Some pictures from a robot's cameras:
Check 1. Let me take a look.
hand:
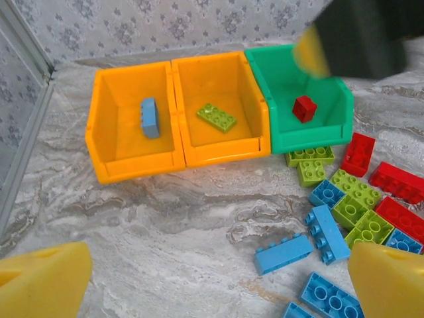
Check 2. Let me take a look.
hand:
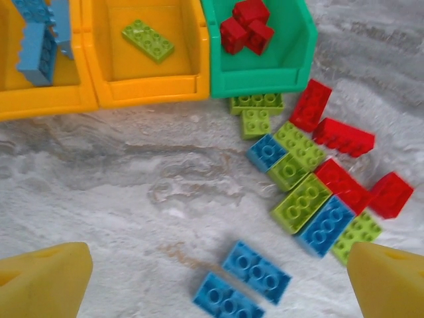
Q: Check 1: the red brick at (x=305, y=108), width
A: ~39 mm.
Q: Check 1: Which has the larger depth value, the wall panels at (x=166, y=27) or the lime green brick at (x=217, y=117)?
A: The wall panels.
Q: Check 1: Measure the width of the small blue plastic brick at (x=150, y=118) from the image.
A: ~26 mm.
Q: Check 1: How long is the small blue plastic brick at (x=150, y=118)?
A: ~67 mm.
